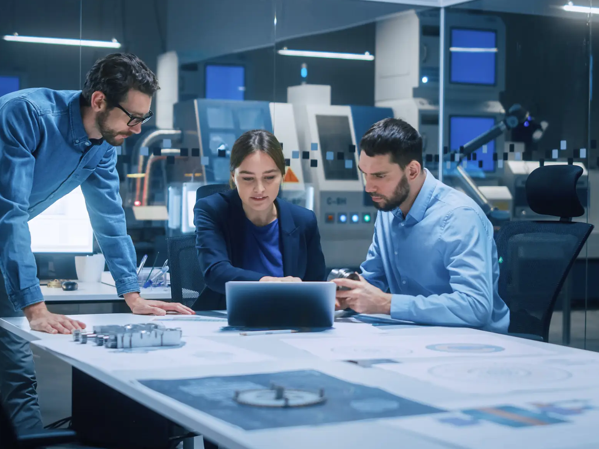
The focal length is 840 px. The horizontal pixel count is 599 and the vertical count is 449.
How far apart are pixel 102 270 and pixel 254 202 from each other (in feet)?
5.13

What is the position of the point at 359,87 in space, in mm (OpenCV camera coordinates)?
(373, -856, 5250)

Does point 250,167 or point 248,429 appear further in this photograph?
point 250,167

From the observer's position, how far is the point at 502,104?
5.16 metres

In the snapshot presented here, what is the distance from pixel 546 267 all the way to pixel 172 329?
1348 millimetres

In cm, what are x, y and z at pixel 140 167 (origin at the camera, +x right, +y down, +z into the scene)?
(-87, -31, 461)

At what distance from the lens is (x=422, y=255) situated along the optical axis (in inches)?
99.6

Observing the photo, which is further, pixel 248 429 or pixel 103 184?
pixel 103 184

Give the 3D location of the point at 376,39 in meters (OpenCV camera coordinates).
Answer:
(0.48, -1.16, 5.27)

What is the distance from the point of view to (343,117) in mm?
5213

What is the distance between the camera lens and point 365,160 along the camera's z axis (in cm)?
262

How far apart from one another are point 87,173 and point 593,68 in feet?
9.95

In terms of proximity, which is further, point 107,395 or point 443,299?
point 107,395

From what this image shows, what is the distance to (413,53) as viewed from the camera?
5.34 m

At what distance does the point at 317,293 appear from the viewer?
2167 mm

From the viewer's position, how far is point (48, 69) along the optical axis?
14.3ft

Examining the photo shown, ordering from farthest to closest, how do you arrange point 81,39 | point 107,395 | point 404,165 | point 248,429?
point 81,39
point 107,395
point 404,165
point 248,429

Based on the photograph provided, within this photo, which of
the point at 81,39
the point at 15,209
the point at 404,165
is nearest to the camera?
the point at 15,209

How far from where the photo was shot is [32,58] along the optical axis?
434cm

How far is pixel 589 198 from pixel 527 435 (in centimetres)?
370

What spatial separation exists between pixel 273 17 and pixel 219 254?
2.65 m

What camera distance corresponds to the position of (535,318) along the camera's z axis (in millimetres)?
2680

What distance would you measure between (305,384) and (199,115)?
3497 mm
